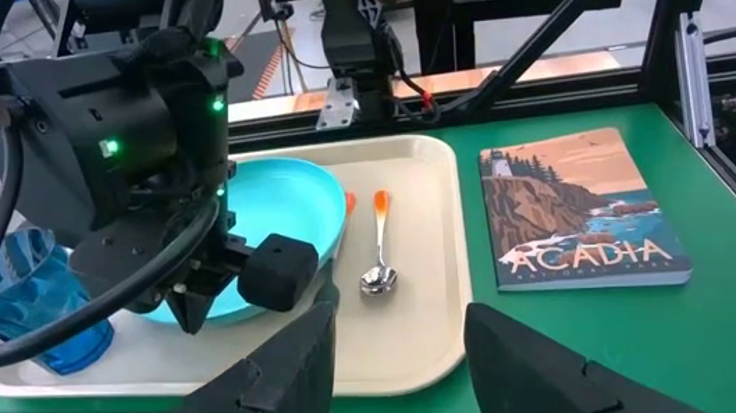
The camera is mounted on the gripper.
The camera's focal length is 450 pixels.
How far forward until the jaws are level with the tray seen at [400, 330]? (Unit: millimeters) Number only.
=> 235
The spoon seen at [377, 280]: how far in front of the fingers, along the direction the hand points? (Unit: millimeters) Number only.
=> 280
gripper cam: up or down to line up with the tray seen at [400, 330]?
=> down
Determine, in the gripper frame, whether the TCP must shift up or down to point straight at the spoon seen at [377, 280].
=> down
